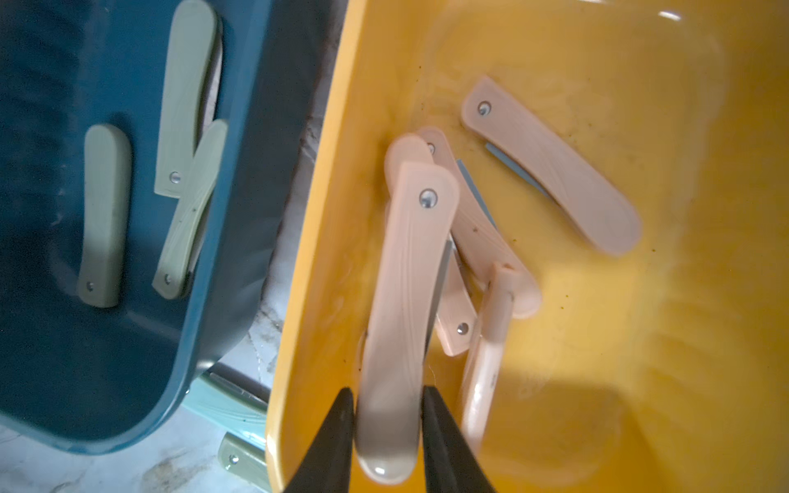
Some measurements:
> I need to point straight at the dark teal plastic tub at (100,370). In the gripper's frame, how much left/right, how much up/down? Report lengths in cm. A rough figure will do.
Move 14 cm left and 2 cm down.
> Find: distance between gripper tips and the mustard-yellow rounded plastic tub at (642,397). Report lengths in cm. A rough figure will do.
Roughly 12 cm.
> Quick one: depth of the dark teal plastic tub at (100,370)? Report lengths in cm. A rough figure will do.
Around 13 cm.
